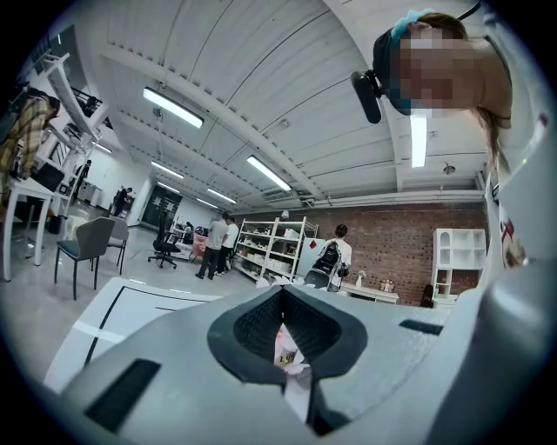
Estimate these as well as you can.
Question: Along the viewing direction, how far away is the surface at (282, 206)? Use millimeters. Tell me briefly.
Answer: In this image, the depth of the surface at (282, 206) is roughly 4802 mm.

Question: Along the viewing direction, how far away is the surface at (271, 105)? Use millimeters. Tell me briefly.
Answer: In this image, the depth of the surface at (271, 105) is roughly 1573 mm.

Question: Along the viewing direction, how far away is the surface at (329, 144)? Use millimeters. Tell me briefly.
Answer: In this image, the depth of the surface at (329, 144) is roughly 2037 mm.

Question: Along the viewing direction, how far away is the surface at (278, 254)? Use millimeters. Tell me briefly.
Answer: In this image, the depth of the surface at (278, 254) is roughly 3440 mm.

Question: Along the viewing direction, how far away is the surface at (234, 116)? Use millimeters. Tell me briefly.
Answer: In this image, the depth of the surface at (234, 116) is roughly 1788 mm.

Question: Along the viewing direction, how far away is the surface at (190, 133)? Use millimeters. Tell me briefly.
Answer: In this image, the depth of the surface at (190, 133) is roughly 2391 mm.

